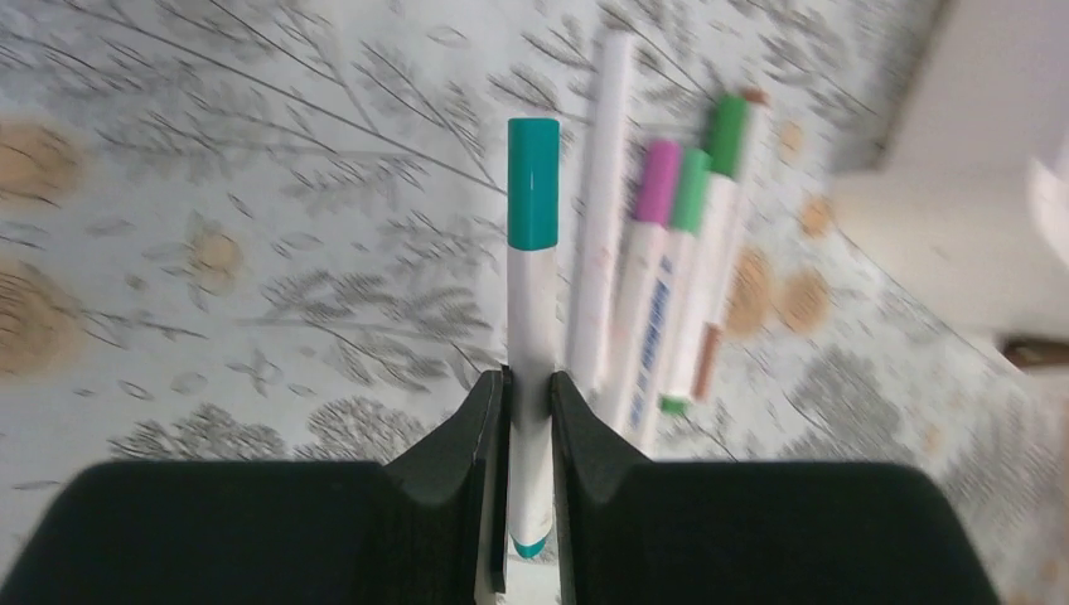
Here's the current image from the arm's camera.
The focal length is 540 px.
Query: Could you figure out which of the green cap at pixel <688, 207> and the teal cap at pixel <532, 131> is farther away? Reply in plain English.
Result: Between the teal cap at pixel <532, 131> and the green cap at pixel <688, 207>, the one that lies farther from the camera is the green cap.
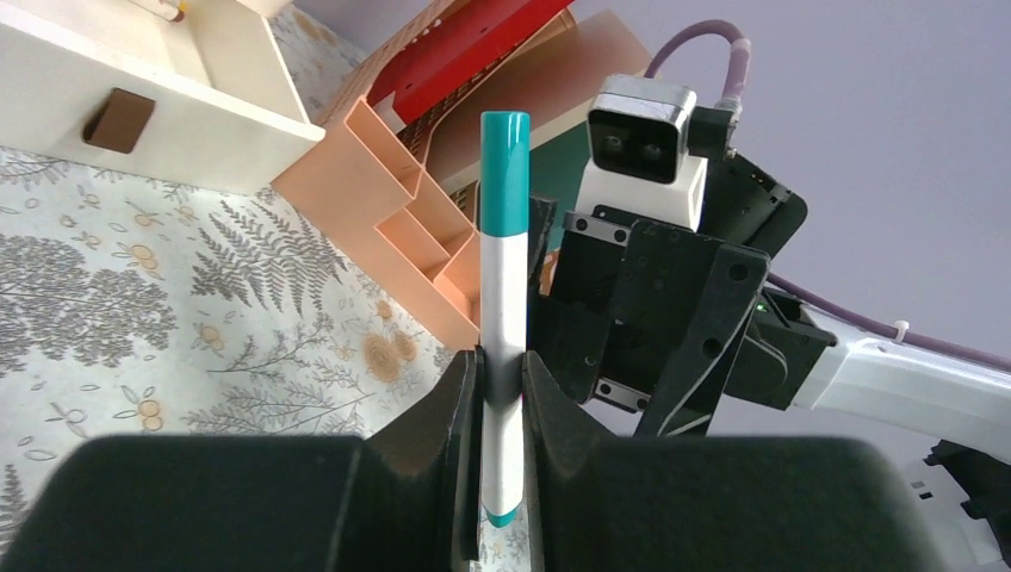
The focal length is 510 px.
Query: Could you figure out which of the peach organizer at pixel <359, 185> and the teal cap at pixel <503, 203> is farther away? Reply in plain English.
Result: Between the teal cap at pixel <503, 203> and the peach organizer at pixel <359, 185>, the one that lies farther from the camera is the peach organizer.
